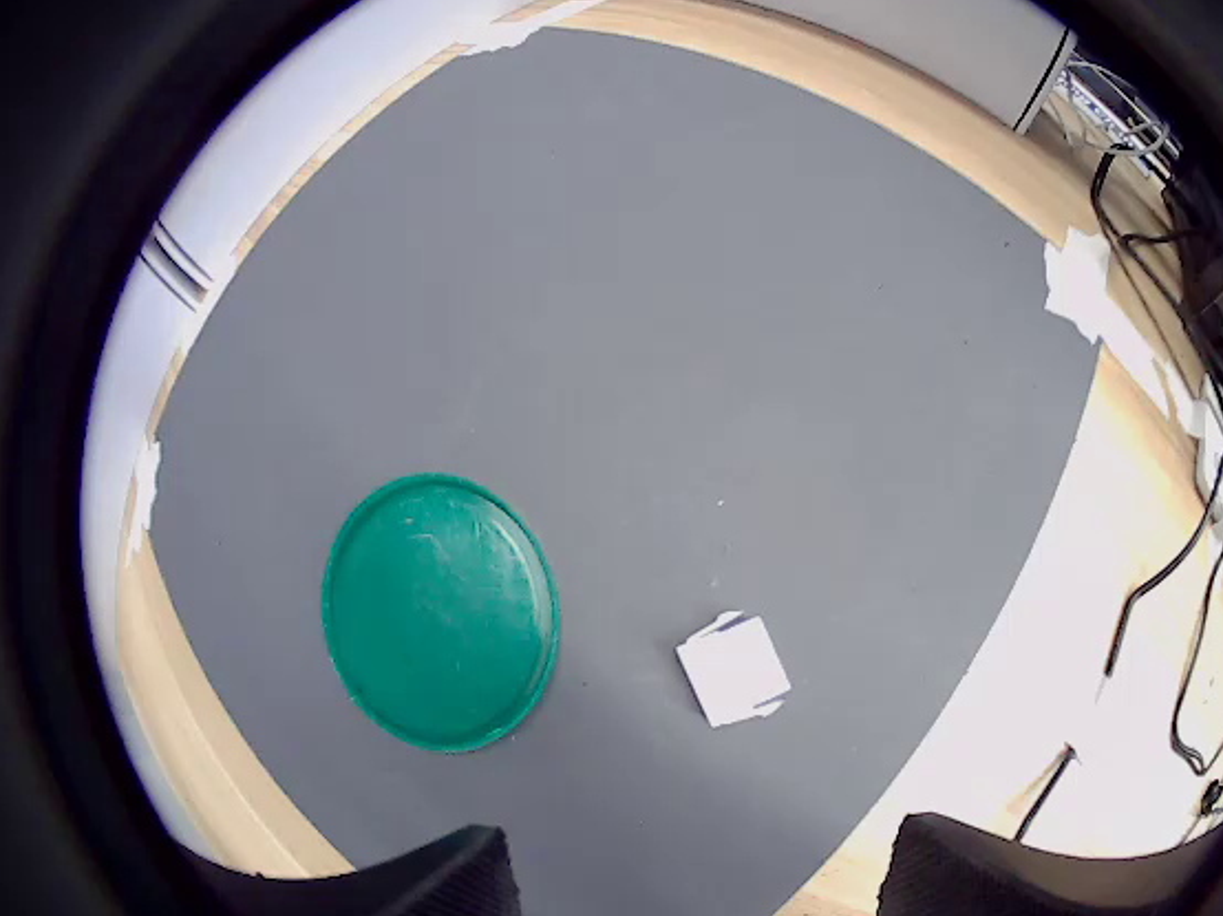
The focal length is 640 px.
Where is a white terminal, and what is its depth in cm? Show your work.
Location: (734, 672)
Endpoints: (693, 687), (775, 651)
Size in pixels = sqrt((775 - 693)^2 + (687 - 651)^2) = 90 px
True size ≈ 2.4 cm
Depth = focal length * true size / size in pixels = 640 * 2.4 / 90 = 17.1 cm
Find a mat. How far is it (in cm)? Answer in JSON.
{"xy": [647, 299], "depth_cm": 19.3}
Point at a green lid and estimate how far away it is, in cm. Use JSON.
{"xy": [438, 608], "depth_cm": 17.2}
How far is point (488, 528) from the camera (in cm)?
17.6
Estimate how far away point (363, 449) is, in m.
0.184
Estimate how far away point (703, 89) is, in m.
0.215
